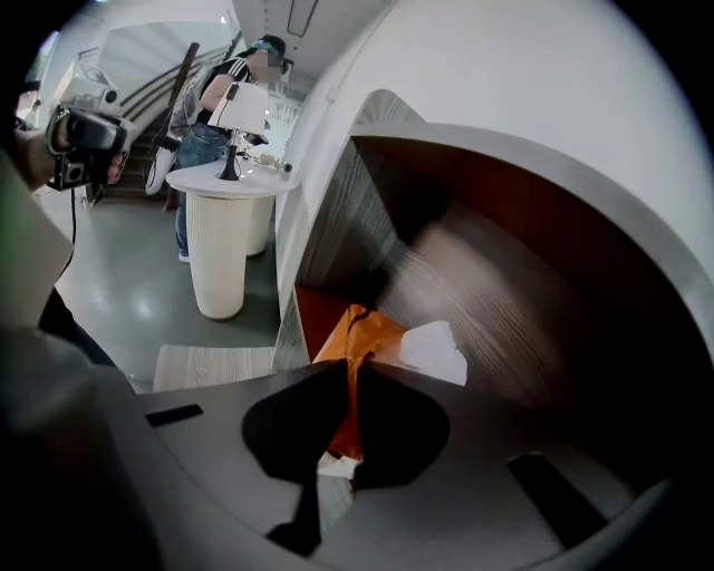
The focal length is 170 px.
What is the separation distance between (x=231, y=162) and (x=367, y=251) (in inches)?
28.15

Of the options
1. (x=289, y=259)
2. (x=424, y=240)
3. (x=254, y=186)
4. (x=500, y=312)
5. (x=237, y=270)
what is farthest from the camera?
(x=289, y=259)

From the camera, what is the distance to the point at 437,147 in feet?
0.224

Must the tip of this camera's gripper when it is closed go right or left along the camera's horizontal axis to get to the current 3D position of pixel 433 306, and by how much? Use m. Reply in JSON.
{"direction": "right", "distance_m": 0.106}

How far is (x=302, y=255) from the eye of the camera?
220mm

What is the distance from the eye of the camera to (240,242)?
0.672 metres

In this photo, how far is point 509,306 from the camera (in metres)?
0.126

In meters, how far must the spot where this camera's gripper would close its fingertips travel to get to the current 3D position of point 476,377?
0.149

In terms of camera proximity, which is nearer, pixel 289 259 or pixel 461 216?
pixel 461 216

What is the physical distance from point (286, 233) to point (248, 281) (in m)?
0.456

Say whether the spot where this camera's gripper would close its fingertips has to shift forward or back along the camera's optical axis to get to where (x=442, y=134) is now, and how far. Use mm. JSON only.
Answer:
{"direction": "back", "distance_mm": 47}

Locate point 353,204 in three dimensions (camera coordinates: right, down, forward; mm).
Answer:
(-1, -93, 193)

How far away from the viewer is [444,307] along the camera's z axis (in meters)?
0.186

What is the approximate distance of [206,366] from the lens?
0.336 metres

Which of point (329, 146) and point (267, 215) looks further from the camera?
point (267, 215)

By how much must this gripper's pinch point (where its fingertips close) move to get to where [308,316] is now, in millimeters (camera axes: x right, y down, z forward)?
(-53, -7, 108)

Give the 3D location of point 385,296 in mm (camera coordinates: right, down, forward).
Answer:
(51, 24, 271)

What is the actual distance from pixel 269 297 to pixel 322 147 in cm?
98.5

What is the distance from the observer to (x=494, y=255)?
0.141 meters

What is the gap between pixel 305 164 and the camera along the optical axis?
0.946 meters

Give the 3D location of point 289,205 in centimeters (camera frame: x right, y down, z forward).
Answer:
(-48.5, -56.7, 115.3)

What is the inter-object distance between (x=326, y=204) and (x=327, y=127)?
871 millimetres

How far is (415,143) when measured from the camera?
0.079 m

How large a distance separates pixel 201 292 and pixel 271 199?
3.022ft

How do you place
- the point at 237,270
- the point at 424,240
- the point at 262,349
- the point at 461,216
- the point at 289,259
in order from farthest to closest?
the point at 289,259, the point at 237,270, the point at 262,349, the point at 424,240, the point at 461,216

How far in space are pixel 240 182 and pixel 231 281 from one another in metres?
0.476

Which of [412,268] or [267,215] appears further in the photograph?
[267,215]
